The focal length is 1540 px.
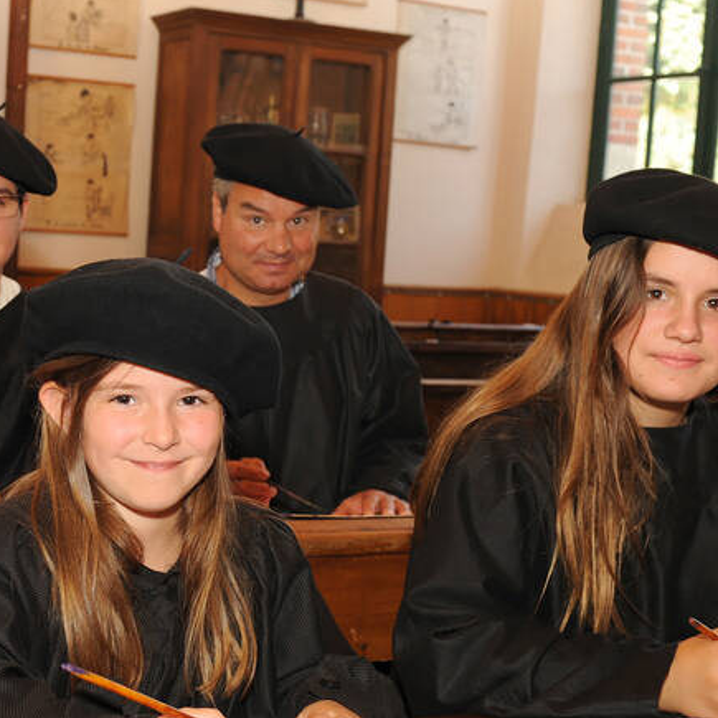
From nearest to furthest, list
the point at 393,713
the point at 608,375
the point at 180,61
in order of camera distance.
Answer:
the point at 393,713
the point at 608,375
the point at 180,61

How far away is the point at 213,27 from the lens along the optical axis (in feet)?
26.9

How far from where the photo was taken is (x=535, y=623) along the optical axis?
87.6 inches

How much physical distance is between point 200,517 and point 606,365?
71 centimetres

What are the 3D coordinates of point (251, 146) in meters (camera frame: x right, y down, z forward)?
(-0.26, -0.52, 3.77)

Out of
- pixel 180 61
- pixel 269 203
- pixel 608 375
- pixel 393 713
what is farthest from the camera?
pixel 180 61

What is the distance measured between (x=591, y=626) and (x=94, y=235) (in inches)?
260

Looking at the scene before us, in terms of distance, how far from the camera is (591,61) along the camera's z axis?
32.4 feet

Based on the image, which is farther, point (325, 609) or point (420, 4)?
point (420, 4)

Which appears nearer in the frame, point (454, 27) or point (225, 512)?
point (225, 512)

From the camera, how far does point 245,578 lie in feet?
6.96

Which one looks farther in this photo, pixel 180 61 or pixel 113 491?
pixel 180 61

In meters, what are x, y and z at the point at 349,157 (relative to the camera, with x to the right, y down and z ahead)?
(-0.06, -1.14, 8.70)

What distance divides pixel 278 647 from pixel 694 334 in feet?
2.59

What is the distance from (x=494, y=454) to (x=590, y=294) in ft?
0.96

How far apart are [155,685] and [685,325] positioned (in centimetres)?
96

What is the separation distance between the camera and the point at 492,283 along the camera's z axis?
10.0 meters

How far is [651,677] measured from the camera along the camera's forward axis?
2.12 meters

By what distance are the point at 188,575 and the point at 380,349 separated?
1.95 m

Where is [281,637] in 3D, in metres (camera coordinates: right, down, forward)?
(-0.11, 0.39, 2.15)

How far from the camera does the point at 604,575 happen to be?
7.62 ft

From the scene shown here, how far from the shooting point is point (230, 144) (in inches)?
149

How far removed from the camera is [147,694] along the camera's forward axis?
80.4 inches
